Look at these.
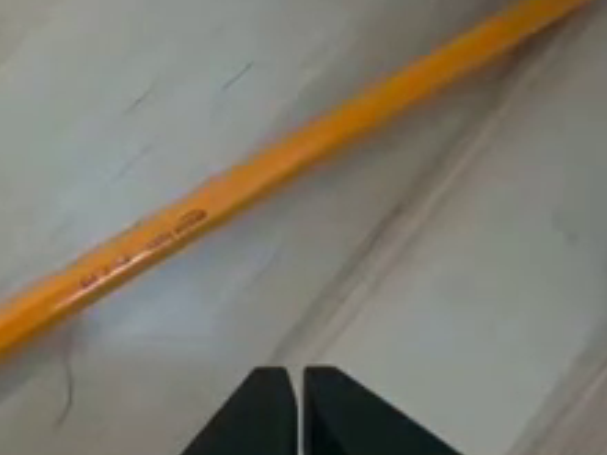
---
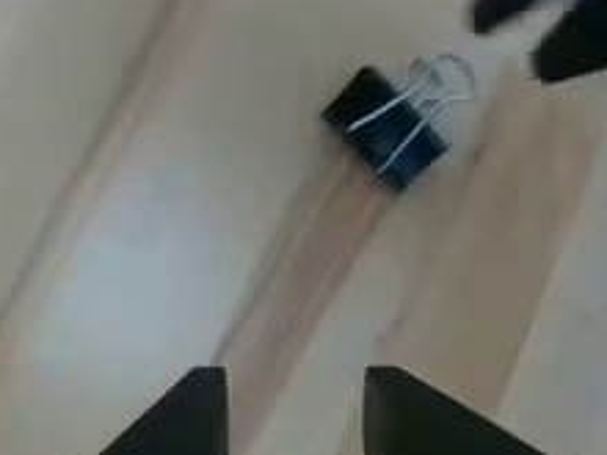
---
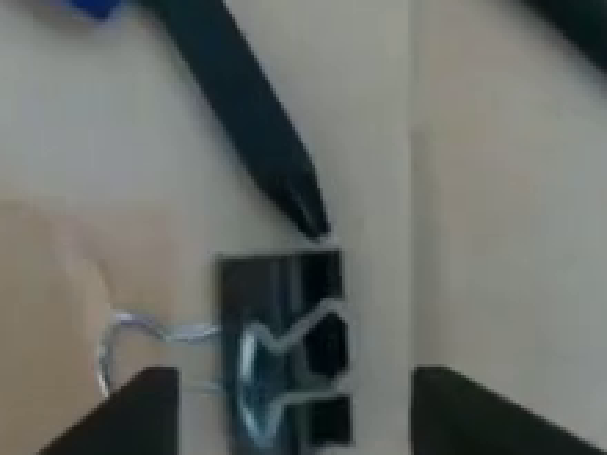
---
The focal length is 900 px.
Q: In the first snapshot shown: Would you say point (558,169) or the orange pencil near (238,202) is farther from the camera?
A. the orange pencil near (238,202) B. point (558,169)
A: B. point (558,169)
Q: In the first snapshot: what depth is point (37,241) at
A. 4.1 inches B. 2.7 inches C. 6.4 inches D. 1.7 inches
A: C. 6.4 inches
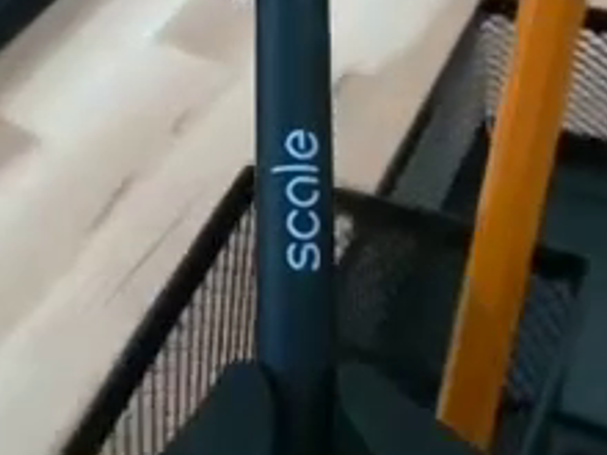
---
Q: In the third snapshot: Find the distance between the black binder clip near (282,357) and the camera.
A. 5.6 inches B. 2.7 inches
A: A. 5.6 inches
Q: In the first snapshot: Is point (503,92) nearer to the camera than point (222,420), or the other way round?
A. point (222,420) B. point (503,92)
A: A. point (222,420)
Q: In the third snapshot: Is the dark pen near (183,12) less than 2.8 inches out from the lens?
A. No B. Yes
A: A. No
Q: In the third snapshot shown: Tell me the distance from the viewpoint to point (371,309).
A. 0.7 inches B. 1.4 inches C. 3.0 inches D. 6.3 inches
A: D. 6.3 inches
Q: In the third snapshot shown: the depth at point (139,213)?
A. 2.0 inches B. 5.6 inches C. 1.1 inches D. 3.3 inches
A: B. 5.6 inches
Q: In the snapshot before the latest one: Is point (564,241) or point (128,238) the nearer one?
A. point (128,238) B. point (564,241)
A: A. point (128,238)
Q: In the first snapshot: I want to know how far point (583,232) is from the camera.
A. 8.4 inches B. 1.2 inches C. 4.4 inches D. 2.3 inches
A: A. 8.4 inches
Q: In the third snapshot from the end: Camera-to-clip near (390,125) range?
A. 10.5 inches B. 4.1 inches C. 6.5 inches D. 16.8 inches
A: A. 10.5 inches
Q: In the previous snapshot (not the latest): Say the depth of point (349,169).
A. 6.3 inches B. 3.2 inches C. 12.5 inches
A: A. 6.3 inches
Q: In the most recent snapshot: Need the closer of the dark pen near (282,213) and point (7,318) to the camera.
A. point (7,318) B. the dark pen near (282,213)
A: B. the dark pen near (282,213)
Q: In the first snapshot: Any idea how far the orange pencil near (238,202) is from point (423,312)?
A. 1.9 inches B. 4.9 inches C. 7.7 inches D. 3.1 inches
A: A. 1.9 inches
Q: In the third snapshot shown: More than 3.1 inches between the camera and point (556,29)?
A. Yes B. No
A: A. Yes
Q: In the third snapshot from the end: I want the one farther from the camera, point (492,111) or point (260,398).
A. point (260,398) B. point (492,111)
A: B. point (492,111)
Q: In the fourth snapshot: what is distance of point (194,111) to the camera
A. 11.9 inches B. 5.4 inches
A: A. 11.9 inches
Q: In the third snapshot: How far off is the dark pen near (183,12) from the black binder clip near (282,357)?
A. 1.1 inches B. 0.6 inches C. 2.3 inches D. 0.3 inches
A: C. 2.3 inches
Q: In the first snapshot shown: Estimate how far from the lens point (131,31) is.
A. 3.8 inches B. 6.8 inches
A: B. 6.8 inches
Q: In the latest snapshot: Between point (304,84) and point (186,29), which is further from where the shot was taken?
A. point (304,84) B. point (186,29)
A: B. point (186,29)
